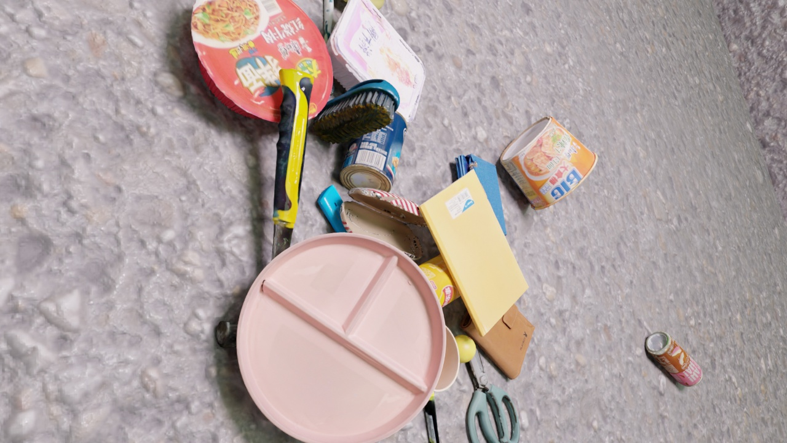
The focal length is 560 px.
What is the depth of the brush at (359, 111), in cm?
75.0
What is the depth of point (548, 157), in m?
0.97
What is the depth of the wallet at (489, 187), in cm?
95.8
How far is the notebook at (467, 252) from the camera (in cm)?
82.0
